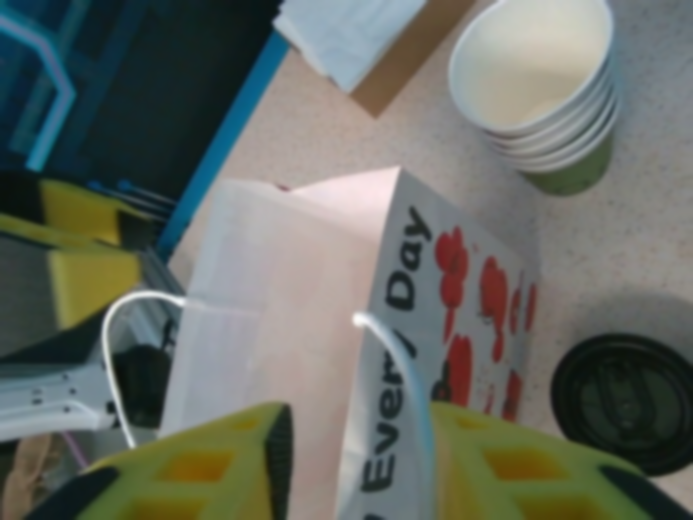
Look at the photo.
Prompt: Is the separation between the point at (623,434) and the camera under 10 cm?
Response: no

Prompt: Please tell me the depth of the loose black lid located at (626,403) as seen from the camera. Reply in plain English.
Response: 28.7 cm or so.

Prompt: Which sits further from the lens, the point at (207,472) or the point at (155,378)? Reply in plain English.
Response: The point at (155,378), it's more distant.

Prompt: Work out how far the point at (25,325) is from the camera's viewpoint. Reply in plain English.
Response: Roughly 16.5 cm.

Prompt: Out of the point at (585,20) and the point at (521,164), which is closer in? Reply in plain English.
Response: Pretty sure it's the point at (585,20).

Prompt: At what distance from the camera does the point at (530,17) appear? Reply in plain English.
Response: Roughly 25.0 cm from the viewpoint.

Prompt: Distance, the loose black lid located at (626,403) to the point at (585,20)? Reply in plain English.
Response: 24.3 cm or so.

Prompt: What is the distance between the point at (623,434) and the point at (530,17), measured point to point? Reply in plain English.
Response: About 27.6 cm apart.

